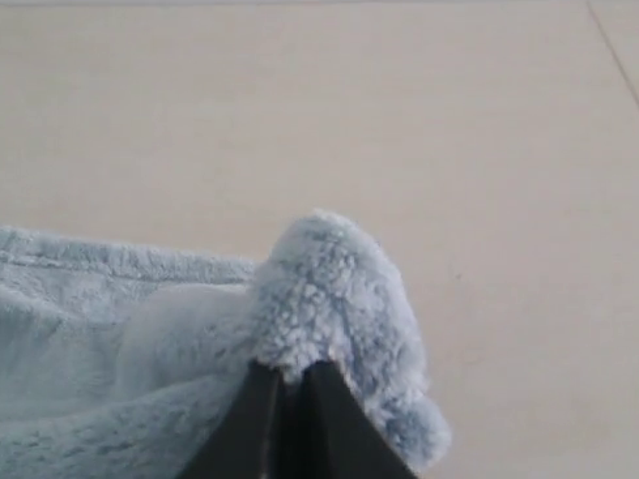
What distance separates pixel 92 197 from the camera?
0.444m

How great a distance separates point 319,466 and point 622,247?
43.2cm

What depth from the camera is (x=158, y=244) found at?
1.393 ft

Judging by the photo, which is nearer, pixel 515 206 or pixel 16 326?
pixel 16 326

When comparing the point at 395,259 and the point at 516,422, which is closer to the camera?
the point at 516,422

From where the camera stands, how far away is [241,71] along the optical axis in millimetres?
530

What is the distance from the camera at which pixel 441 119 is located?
519 mm

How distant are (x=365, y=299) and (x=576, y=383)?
32.9 centimetres

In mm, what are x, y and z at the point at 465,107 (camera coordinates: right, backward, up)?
(118, -528, 107)

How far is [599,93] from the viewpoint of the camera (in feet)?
1.807

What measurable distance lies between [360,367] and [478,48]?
0.504 meters

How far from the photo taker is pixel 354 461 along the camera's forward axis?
0.269 feet

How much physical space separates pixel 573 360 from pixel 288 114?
10.65 inches

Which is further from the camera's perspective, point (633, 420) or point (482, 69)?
point (482, 69)

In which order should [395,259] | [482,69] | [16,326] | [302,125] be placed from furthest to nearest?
[482,69] > [302,125] > [395,259] > [16,326]

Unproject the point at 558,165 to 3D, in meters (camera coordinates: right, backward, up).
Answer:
(0.183, -0.503, 0.057)

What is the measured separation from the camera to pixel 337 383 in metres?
0.105

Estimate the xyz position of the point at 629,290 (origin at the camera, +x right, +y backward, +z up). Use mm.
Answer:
(207, -443, -34)

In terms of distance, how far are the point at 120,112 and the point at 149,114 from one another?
22 millimetres

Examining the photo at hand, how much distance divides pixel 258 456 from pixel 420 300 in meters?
0.352

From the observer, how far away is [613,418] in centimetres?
39.2

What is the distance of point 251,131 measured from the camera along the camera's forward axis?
494 millimetres

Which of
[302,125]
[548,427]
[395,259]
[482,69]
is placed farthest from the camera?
[482,69]
